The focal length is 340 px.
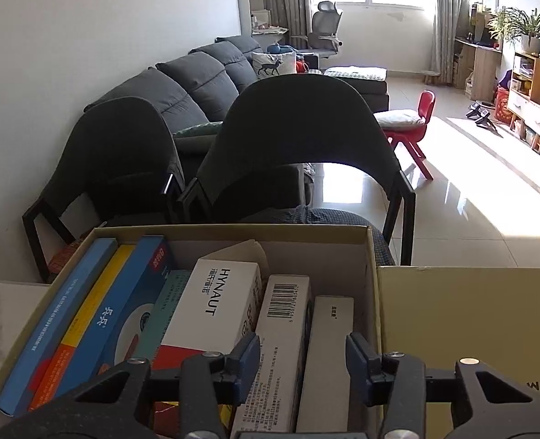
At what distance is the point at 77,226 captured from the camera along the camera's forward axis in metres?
1.102

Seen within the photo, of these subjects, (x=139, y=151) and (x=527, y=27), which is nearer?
(x=139, y=151)

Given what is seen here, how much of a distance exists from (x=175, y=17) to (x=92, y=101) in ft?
3.411

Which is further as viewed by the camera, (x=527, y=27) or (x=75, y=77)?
(x=527, y=27)

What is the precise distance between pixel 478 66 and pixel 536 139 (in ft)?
4.729

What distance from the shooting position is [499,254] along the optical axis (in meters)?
1.374

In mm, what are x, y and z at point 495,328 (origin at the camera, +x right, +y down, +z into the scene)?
(180, 84, 219)

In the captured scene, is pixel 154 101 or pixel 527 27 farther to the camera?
pixel 527 27

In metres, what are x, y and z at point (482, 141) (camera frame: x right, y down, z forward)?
(1.790, -0.726, 2.463)

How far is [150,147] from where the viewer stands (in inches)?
36.97

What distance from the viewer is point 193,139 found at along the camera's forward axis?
103.6 centimetres

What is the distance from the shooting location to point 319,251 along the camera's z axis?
0.801ft

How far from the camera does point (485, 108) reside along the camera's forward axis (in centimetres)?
301.4

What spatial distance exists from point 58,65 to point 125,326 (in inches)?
47.18

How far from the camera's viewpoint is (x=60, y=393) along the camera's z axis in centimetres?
15.3

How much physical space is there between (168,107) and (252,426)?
1.484 metres

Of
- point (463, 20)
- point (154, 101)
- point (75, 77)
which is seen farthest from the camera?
point (463, 20)

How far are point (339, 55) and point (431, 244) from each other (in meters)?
3.296

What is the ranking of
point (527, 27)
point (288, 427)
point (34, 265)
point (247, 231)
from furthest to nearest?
point (527, 27)
point (34, 265)
point (247, 231)
point (288, 427)

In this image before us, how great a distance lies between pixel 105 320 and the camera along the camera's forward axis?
19.5cm

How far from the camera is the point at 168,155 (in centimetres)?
92.5

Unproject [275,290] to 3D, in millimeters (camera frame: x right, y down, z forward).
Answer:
(4, 48, 230)

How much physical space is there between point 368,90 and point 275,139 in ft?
7.111
